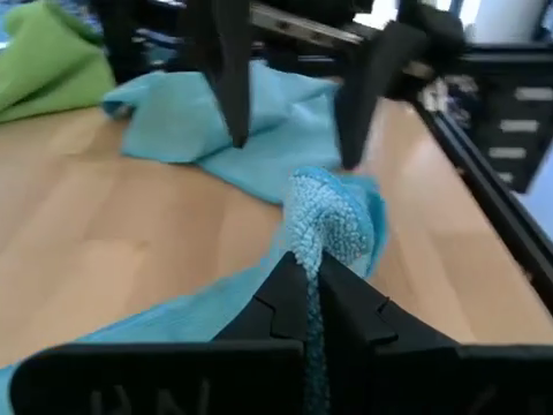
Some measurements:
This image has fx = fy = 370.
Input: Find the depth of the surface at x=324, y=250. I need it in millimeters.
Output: Somewhere near 107 millimeters.
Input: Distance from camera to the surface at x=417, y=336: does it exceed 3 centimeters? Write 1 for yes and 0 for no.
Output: 1
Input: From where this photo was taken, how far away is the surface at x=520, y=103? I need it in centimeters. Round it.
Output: Roughly 48 centimeters from the viewpoint.
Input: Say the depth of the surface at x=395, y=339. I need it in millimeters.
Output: That's 60 millimeters.
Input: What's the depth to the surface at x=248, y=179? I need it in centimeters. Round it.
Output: The camera is 29 centimeters from the surface at x=248, y=179.
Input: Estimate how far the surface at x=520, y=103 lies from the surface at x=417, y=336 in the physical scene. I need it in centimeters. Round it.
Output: About 53 centimeters.
